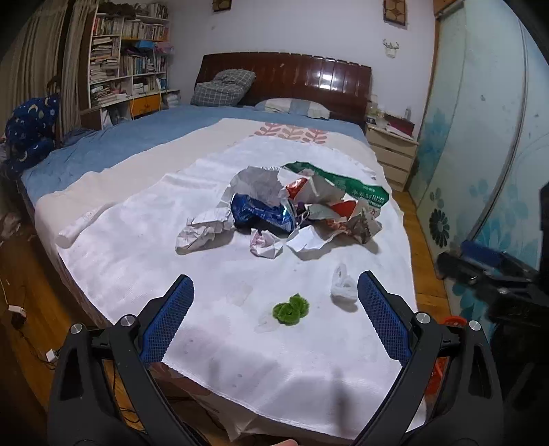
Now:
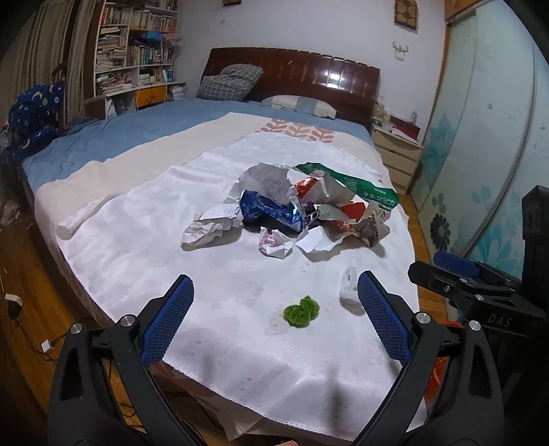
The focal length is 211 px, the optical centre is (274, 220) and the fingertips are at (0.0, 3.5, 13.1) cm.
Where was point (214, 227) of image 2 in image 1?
[206, 230]
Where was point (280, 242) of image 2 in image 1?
[270, 242]
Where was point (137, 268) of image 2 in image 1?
[134, 271]
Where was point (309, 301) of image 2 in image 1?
[298, 299]
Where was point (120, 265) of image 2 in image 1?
[118, 269]
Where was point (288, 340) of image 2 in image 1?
[278, 337]
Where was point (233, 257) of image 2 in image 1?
[225, 258]
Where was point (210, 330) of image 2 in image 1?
[202, 328]
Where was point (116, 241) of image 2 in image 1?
[114, 247]
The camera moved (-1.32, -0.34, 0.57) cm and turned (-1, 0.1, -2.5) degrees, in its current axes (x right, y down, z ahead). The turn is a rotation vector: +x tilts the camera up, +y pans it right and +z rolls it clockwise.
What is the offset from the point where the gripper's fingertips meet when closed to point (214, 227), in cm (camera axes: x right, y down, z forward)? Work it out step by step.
Match in image 1: (206, 230)
Lens distortion: small
Corrected for the turn = (206, 230) rotated by (1, -0.1, 2.5) degrees = (205, 223)
Disparity in x = 205 - 214 = -9 px, too small to triangulate
Depth by eye: about 25.1 cm
Right of the camera: about -7.4 cm
Down from the camera: about 0.9 cm
Offset = (right, down, depth) - fingertips = (-7.4, 0.9, 25.1) - (0.0, 3.5, 13.1) = (-7.4, -2.6, 12.0) cm
If I closed now, would that point be between the fingertips? no
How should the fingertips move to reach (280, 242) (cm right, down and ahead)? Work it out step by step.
Match in image 1: (270, 242)
Lens distortion: small
Corrected for the turn = (270, 242) rotated by (1, -0.1, 2.5) degrees = (269, 238)
Disparity in x = 269 - 280 = -11 px
Pixels from centre = 269 - 274 = -5 px
Depth = (focal length * move right - pixels from centre * move ahead) / disparity = (211 * (-1.32) - (-5) * 0.57) / (-11) = (-278.52 - (-2.85)) / (-11) = -275.67 / (-11) = 25.1 cm
Right of the camera = (x - centre x) * depth / focal length = (280 - 274) * 25.1 / 211 = 0.7 cm
Down from the camera = (y - centre y) * depth / focal length = (242 - 220) * 25.1 / 211 = 2.6 cm
Offset = (right, down, depth) - fingertips = (0.7, 2.6, 25.1) - (0.0, 3.5, 13.1) = (0.7, -0.9, 12.0) cm
If I closed now, would that point be between the fingertips? no
